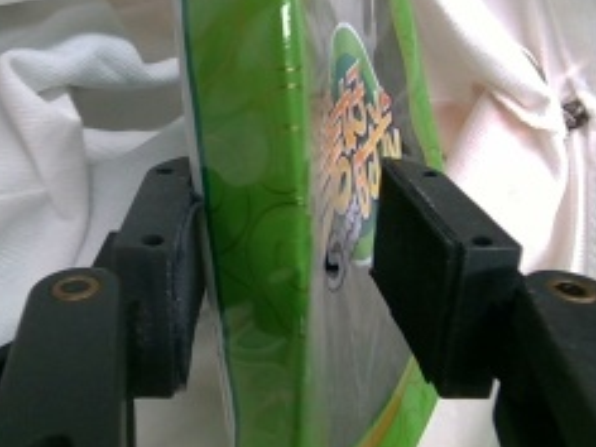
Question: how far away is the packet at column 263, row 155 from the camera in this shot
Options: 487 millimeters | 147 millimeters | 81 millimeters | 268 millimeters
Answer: 81 millimeters

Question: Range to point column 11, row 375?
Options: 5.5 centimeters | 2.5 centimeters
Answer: 5.5 centimeters

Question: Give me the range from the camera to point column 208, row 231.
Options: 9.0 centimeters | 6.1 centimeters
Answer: 9.0 centimeters

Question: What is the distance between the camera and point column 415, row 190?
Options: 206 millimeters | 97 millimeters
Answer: 97 millimeters

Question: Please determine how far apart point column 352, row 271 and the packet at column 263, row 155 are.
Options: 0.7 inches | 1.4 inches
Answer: 1.4 inches

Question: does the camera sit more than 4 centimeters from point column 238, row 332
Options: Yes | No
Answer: Yes

